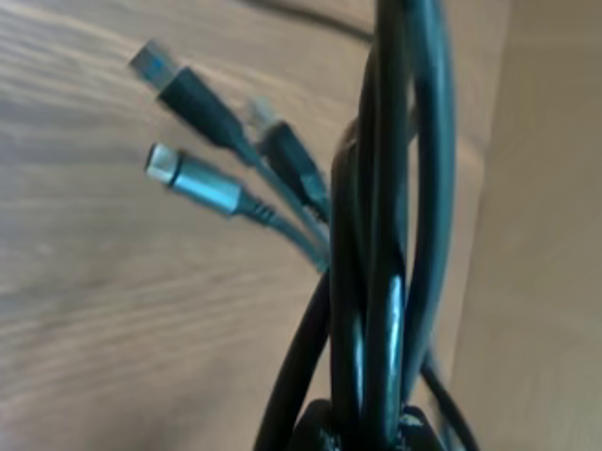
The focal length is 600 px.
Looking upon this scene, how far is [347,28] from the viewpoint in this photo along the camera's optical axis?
566mm

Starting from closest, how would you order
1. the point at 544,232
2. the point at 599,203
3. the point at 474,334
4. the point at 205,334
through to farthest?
1. the point at 205,334
2. the point at 599,203
3. the point at 544,232
4. the point at 474,334

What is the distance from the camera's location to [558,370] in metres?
0.78

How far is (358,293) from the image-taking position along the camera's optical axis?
8.2 cm

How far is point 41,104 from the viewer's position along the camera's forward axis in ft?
1.23

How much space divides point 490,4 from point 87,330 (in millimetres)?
640

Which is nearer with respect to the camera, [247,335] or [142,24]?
[142,24]

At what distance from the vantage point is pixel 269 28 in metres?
0.49

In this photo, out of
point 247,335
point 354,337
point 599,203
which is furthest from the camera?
point 599,203

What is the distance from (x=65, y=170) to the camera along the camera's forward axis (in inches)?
15.40

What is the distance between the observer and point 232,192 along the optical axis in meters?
0.50

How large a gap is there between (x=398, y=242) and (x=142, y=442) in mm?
447

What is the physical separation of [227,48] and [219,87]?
0.099 feet

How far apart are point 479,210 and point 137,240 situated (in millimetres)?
557

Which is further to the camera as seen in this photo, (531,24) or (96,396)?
(531,24)

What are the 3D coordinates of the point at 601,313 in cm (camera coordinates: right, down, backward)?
(39.1, 11.6, -73.9)

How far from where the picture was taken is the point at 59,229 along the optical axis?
1.300ft

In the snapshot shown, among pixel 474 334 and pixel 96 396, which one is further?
pixel 474 334

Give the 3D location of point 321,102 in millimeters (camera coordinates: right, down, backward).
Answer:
(20, -115, -557)

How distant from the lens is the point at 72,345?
41.7 cm

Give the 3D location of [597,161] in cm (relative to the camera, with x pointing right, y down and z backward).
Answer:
(38.8, -8.5, -74.1)

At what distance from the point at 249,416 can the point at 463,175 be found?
0.43m

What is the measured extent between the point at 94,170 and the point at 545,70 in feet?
2.06
